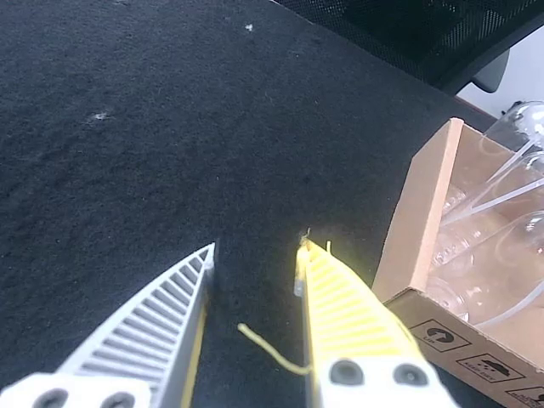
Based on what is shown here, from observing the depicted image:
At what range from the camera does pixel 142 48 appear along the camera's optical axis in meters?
0.294

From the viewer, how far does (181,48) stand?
0.308m

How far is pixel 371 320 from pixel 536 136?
0.191 m

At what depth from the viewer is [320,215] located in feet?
0.843

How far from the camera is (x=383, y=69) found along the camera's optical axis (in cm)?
38.1

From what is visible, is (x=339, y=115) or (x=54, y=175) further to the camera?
(x=339, y=115)

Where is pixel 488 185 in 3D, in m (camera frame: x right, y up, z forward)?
(0.150, 0.009, 0.259)

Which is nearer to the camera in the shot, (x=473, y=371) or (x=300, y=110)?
(x=473, y=371)

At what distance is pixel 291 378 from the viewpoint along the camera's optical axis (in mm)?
194

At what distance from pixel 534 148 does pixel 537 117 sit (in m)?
0.017

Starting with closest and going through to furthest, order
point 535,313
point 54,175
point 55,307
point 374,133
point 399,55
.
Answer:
1. point 55,307
2. point 54,175
3. point 535,313
4. point 374,133
5. point 399,55

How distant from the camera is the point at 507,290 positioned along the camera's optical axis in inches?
10.68

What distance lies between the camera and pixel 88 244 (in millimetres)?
199

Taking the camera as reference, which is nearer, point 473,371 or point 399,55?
point 473,371

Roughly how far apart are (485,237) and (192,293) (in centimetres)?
26.4

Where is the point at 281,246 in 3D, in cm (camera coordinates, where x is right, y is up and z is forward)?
(1.1, -2.9, 23.4)

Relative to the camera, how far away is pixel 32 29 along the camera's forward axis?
27.1 centimetres

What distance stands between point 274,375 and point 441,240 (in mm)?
155

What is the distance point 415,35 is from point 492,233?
378 mm

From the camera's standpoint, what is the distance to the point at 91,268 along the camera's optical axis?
193 mm

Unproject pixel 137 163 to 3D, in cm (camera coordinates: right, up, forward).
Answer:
(-7.7, 2.2, 23.6)

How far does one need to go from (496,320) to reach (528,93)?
1.395 m

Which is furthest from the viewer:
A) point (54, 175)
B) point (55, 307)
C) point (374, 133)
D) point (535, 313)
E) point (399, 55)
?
point (399, 55)
